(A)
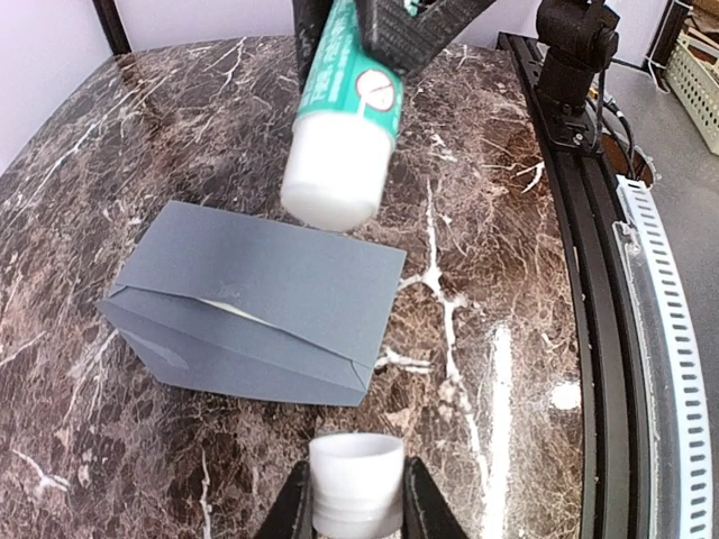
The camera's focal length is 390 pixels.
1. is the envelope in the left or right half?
left
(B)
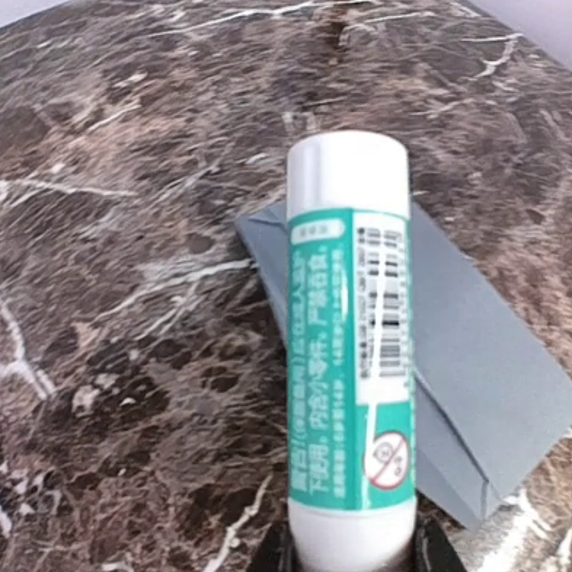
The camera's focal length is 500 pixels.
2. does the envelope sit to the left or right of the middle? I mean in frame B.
right
